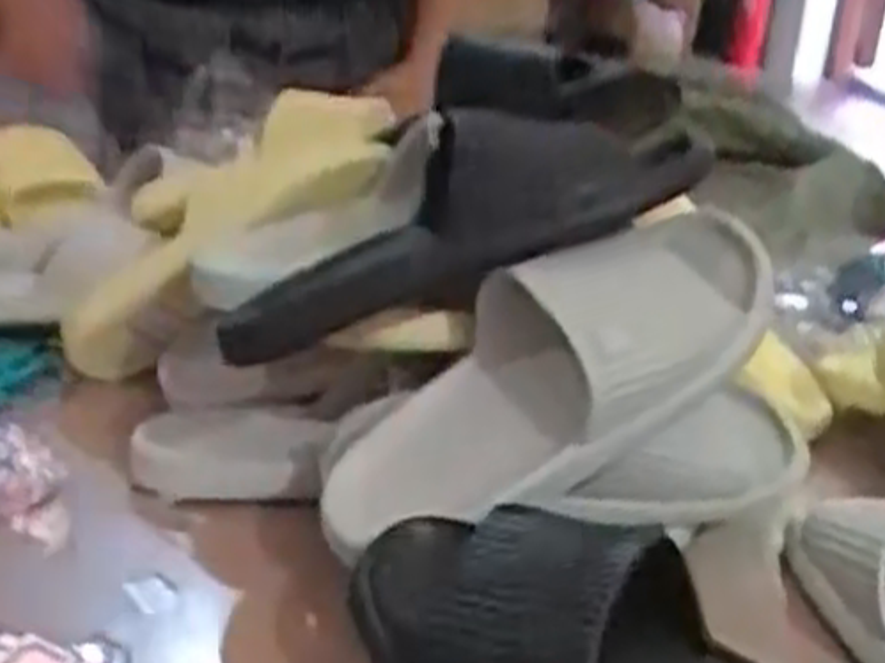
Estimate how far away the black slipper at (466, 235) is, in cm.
75.1
